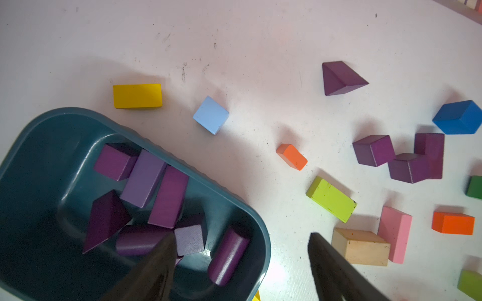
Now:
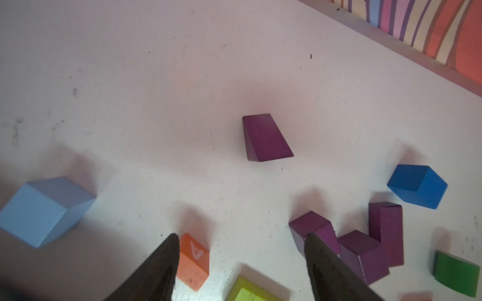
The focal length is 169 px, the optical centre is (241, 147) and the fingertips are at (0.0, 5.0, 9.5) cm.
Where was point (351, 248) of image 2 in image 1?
[401, 159]
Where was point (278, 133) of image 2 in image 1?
[353, 72]
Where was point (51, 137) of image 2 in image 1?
[202, 76]
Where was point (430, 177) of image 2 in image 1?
[472, 109]
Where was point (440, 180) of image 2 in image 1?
[480, 110]
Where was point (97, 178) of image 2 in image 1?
[229, 103]
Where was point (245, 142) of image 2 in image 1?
[323, 82]
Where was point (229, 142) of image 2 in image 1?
[312, 82]
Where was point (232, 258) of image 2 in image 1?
[312, 164]
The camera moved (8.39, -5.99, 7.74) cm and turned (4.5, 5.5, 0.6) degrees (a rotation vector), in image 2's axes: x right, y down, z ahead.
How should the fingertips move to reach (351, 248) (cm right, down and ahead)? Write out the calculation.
Match in image 1: (401, 159)
Lens distortion: small, but non-square pixels can throw off triangulation
Estimated depth ≈ 16.4 cm
Right of the camera ≈ 10.7 cm
Down from the camera ≈ 9.2 cm
Offset = (right, down, depth) − fingertips = (10.7, 9.2, 16.4) − (0.0, 5.0, 9.5) = (10.7, 4.2, 6.9) cm
Between the fingers? no
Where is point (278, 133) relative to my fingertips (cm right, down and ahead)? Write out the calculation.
Match in image 1: (353, 72)
Lens distortion: small
Without the rotation = (353, 72) rotated by (-4.5, -5.5, -0.6) degrees = (327, 90)
Parallax in x = 327 − 278 = 49 px
Pixels from centre = 327 − 241 = 86 px
Depth = (focal length × move right − pixels from centre × move ahead) ÷ parallax = (169 × 8.39 − 86 × 7.74) ÷ 49 = (1417.91 − 665.64) ÷ 49 = 752.27 ÷ 49 = 15.4 cm
Right of the camera = (x − centre x) × depth ÷ focal length = (278 − 241) × 15.4 ÷ 169 = 3.4 cm
Down from the camera = (y − centre y) × depth ÷ focal length = (133 − 147) × 15.4 ÷ 169 = -1.3 cm
Offset = (right, down, depth) − fingertips = (3.4, -1.3, 15.4) − (0.0, 5.0, 9.5) = (3.4, -6.3, 5.9) cm
Between the fingers? no
